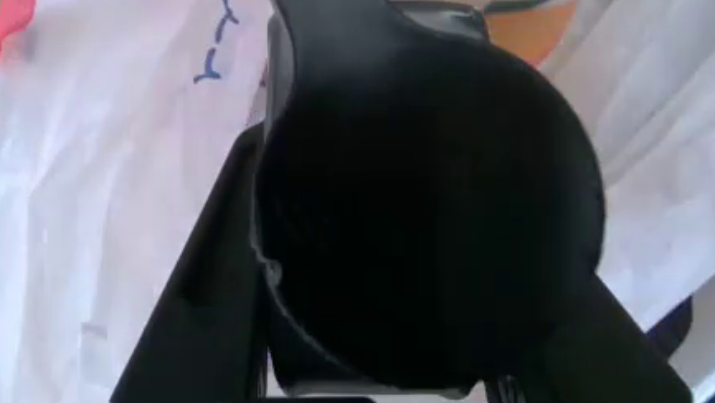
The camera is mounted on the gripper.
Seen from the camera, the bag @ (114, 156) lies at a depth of 17 centimeters.
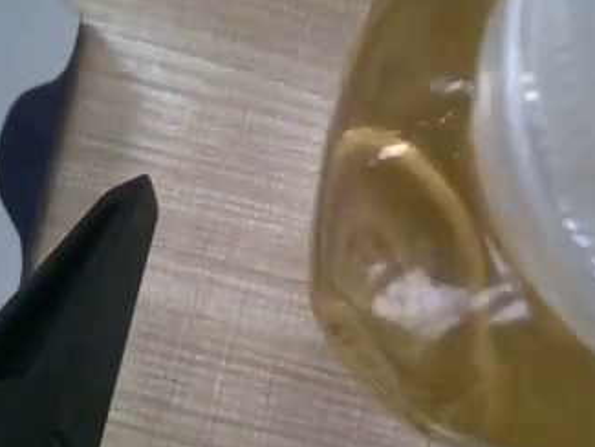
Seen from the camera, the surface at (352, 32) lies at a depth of 21 centimeters.
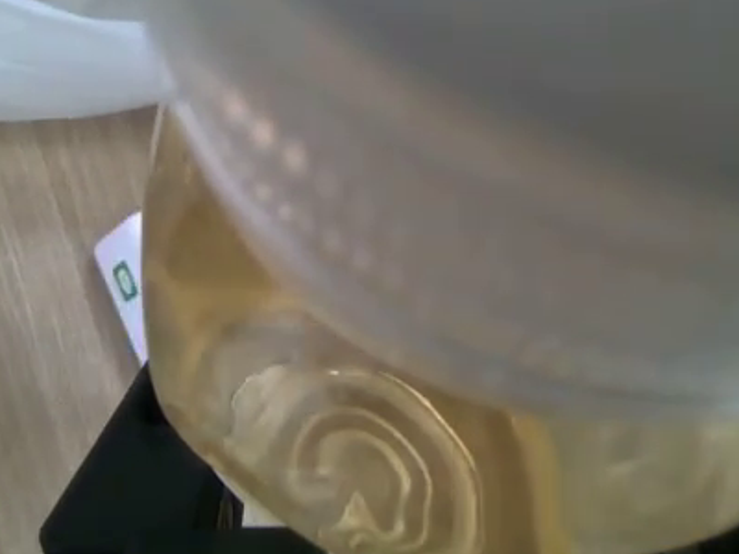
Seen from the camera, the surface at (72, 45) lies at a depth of 24 centimeters.
